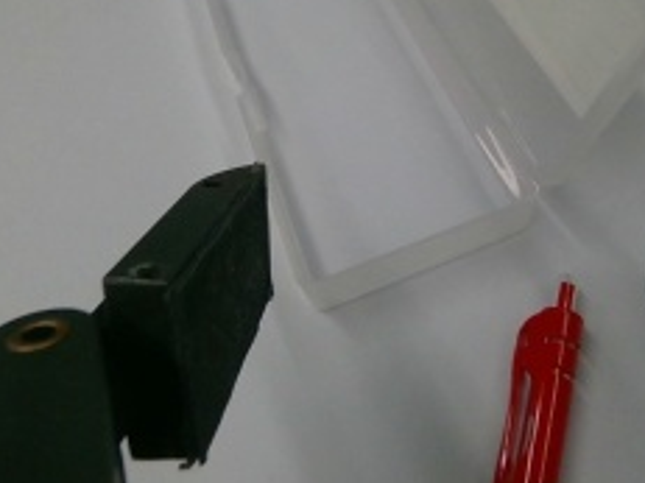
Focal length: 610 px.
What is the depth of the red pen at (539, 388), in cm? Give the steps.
Real size ≈ 1.4 cm
Edges: (512, 384), (570, 394)
Apparent size = √((570 − 512)² + (394 − 384)²) = 59 px
Depth = focal length × real size ÷ apparent size = 610 × 1.4 ÷ 59 = 14.5 cm
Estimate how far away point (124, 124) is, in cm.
22.0
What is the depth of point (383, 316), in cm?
17.3
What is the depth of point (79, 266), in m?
0.189
